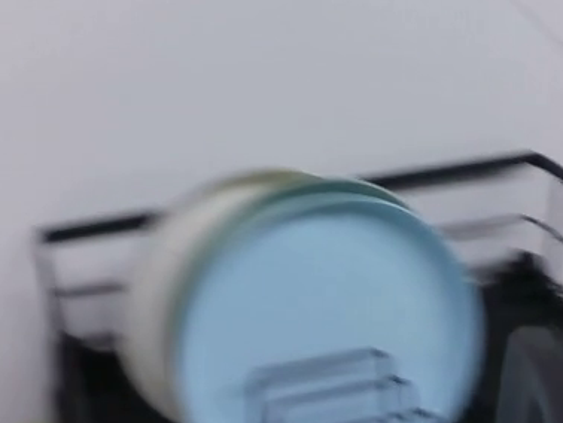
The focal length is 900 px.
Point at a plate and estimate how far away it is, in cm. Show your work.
Location: (323, 271)
Edges: (170, 359), (473, 286)
Size in pixels = sqrt((473 - 170)^2 + (359 - 286)^2) = 312 px
Real size: about 19.6 cm
Distance from the camera = focal length * real size / size in pixels = 900 * 19.6 / 312 = 56.5 cm
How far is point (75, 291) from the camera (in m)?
0.662
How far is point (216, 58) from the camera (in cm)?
63.0
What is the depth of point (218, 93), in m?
0.640
